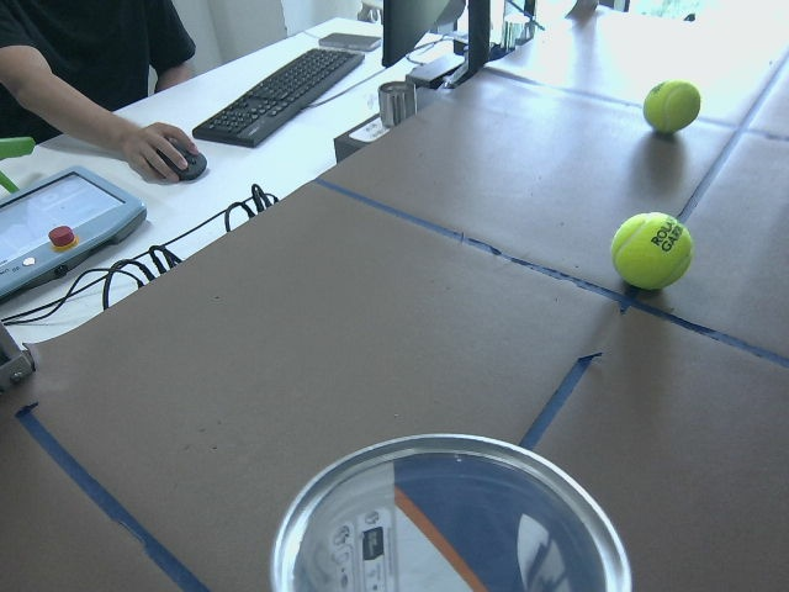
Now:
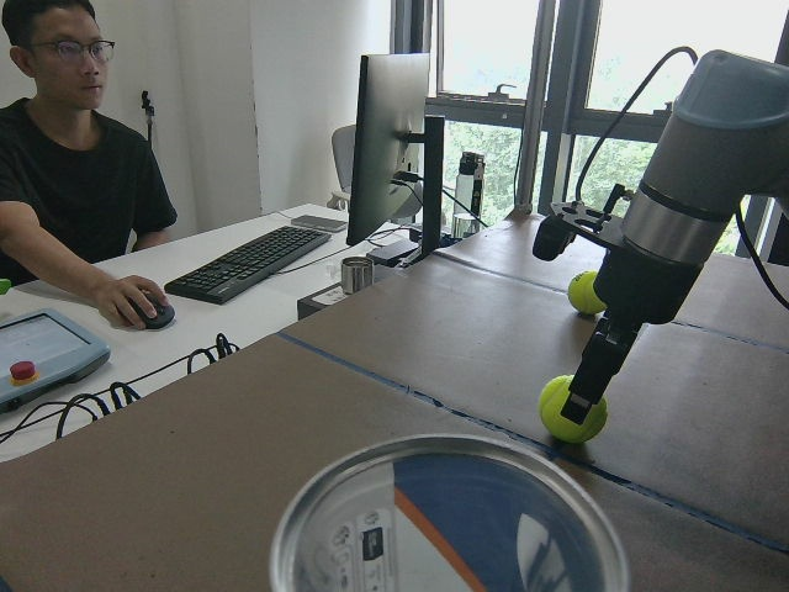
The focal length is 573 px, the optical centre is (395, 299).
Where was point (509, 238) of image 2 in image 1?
[571, 43]
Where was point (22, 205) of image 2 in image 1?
[28, 49]
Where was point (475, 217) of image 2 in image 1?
[529, 18]
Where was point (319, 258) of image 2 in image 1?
[354, 84]
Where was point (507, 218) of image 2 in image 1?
[568, 17]
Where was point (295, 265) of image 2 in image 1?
[328, 96]
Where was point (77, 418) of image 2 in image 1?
[122, 283]
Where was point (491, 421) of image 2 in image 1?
[556, 268]
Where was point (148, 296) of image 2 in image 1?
[176, 145]
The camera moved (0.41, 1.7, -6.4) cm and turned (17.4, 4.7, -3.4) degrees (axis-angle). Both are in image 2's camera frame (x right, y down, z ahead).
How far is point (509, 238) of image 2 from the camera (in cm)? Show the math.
Match in image 1: (571, 43)
Lens distortion: small
Without the rotation = (571, 43) rotated by (-17.4, -4.7, 3.4) degrees = (517, 243)
Parallax in x = 517 - 509 = 8 px, too small to triangulate
Estimated depth: about 120.2 cm
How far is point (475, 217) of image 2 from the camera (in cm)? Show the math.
Match in image 1: (529, 18)
Lens distortion: small
Without the rotation = (529, 18) rotated by (-17.4, -4.7, 3.4) degrees = (480, 220)
Parallax in x = 480 - 475 = 5 px, too small to triangulate
Estimated depth: about 136.9 cm
